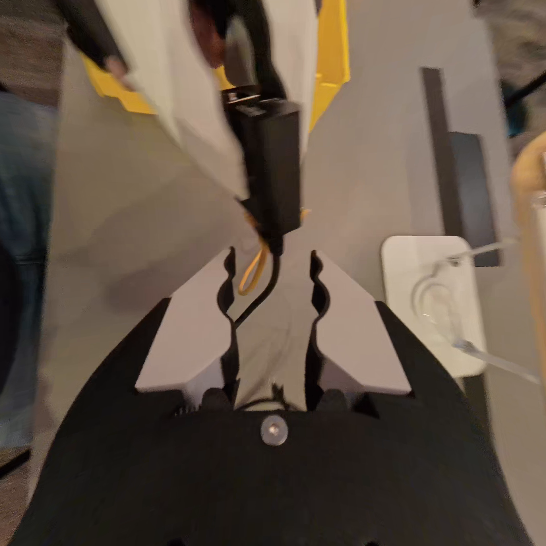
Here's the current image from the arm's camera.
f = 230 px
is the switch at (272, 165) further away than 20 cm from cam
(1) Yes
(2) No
2

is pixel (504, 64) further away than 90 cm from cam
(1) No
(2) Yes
2

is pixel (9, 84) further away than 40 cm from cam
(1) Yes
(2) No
1

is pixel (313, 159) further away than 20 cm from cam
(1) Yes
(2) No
1

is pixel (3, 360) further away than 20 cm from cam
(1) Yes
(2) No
1

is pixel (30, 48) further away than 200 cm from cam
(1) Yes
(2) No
2

